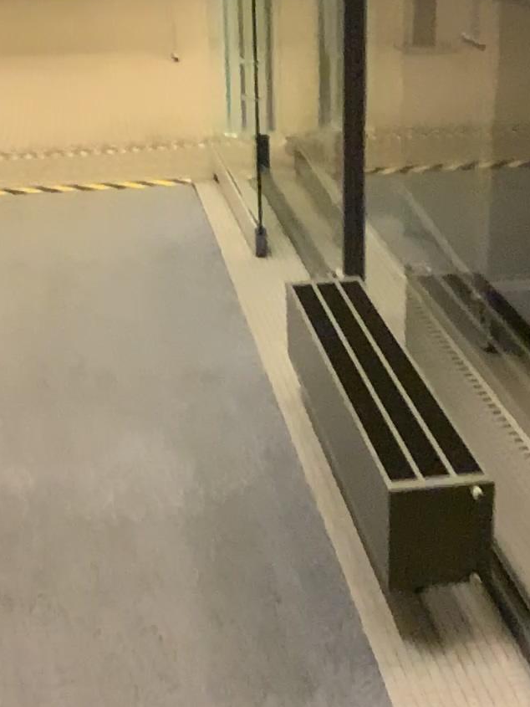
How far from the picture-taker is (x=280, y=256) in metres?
4.50

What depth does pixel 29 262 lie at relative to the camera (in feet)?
15.0

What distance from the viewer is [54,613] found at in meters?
2.53

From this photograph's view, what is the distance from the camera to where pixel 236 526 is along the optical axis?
9.27 feet

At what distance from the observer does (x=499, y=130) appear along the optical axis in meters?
3.70

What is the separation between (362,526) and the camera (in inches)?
109

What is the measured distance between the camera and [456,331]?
3321 mm

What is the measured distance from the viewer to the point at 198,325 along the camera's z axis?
3.96m

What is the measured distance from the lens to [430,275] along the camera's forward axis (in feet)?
12.0
